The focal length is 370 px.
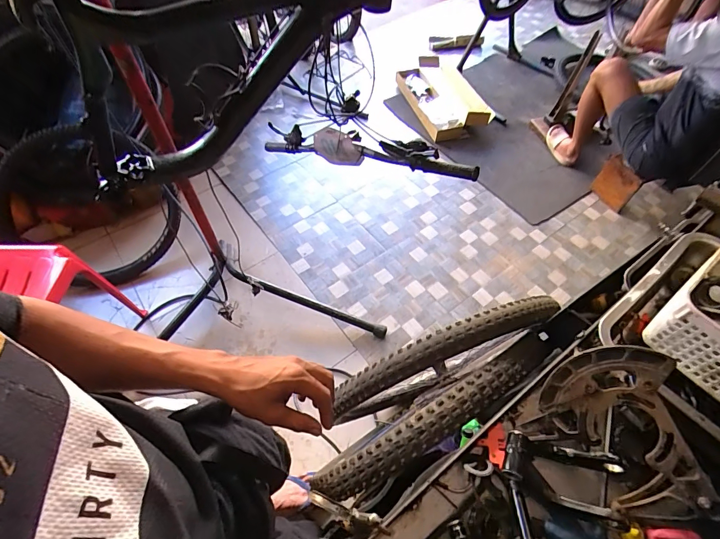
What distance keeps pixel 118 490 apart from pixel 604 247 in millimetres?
1928

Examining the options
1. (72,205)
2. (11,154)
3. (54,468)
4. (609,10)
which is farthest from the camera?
(609,10)

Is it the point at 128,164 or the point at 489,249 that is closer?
the point at 128,164

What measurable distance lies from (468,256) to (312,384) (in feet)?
4.47

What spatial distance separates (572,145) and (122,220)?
2205 mm

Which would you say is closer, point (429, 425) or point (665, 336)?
point (665, 336)

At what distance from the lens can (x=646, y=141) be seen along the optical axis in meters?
1.51

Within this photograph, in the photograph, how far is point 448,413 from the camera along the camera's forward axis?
66.2 centimetres

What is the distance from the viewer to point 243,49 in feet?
7.62

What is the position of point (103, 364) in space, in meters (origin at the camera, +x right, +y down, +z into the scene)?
(-0.270, 0.100, 0.388)

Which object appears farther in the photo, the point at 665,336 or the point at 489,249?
the point at 489,249

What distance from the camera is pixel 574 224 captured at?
1.74 m

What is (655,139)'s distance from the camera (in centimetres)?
149.5

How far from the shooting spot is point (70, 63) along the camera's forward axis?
4.384 ft

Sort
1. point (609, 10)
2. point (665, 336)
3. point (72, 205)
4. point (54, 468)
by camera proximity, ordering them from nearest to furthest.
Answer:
1. point (54, 468)
2. point (665, 336)
3. point (72, 205)
4. point (609, 10)

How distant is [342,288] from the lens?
1.58 metres

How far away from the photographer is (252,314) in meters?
1.52

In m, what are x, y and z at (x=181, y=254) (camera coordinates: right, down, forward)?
(-0.752, -0.064, 1.558)

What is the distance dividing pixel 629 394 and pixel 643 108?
159.1 centimetres

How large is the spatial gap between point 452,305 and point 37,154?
179.1 centimetres

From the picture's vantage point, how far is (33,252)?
113.8cm

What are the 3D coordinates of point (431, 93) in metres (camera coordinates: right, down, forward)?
(0.406, -1.002, 2.099)

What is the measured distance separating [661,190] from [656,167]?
1.019 feet
